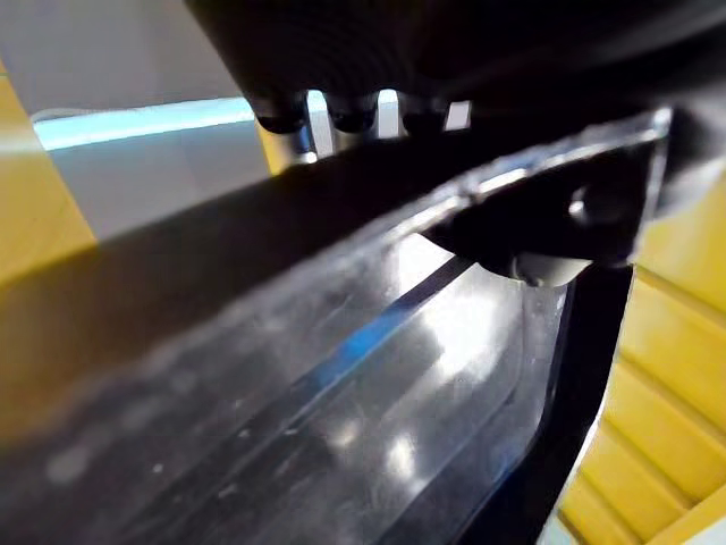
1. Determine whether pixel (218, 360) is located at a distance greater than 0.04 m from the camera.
yes
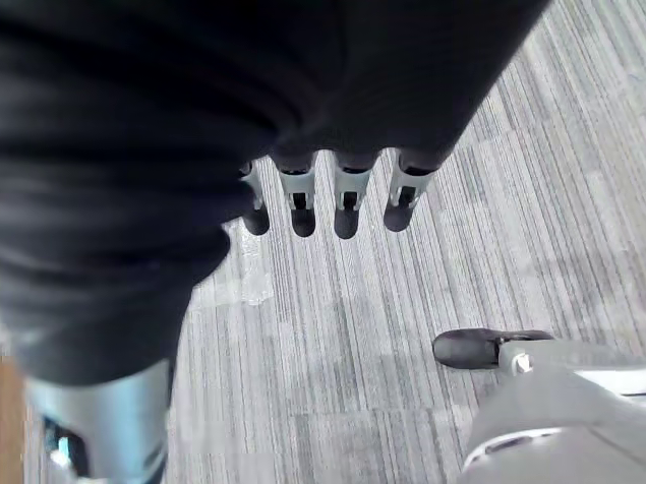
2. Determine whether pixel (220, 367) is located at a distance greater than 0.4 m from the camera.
yes
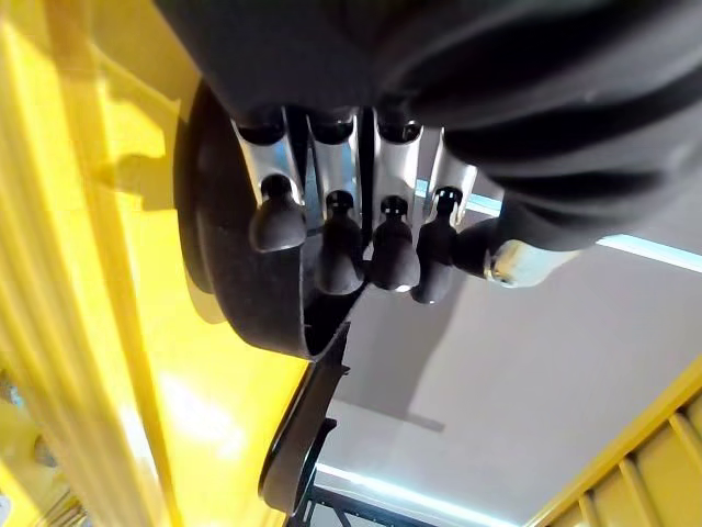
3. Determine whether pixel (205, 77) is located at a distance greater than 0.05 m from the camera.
yes
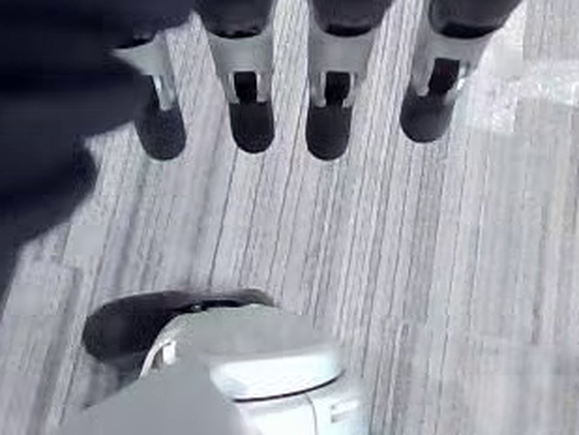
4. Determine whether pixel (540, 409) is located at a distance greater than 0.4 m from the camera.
yes
